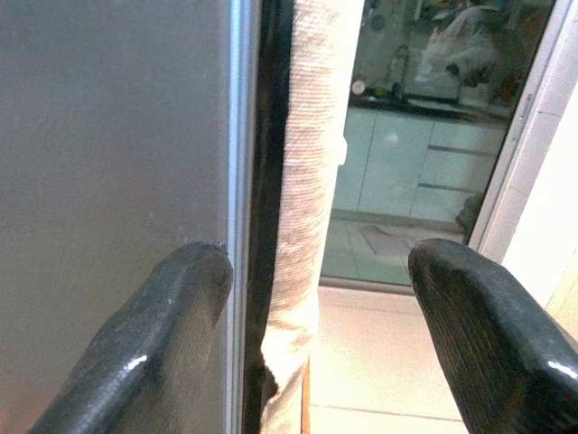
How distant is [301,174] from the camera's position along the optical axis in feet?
0.490

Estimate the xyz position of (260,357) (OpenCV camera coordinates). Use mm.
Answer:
(-17, 73, 192)

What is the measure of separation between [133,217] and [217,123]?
0.181 ft

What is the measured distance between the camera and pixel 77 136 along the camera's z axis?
0.454ft

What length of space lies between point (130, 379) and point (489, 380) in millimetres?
59

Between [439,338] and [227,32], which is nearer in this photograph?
[439,338]

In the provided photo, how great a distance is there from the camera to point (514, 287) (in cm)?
6.7

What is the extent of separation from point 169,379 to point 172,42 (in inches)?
4.27

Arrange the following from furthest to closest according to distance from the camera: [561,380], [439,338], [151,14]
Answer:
[151,14], [439,338], [561,380]

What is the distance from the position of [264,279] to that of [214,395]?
84 mm

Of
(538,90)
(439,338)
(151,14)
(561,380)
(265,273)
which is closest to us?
(561,380)

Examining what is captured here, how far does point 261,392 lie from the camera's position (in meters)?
0.207

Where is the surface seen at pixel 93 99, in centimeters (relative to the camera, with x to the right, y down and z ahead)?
(-7.2, -4.3, 13.2)

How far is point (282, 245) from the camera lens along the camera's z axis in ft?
0.531

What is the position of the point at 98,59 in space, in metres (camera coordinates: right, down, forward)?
(-0.067, -0.055, 0.126)

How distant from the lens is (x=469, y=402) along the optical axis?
7.0 centimetres

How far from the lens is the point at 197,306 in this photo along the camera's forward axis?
0.240 ft

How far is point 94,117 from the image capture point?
13.5cm

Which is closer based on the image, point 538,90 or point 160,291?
point 160,291

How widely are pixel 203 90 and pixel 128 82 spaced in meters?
0.026

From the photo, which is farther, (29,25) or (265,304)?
(265,304)

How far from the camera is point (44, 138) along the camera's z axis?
139 millimetres
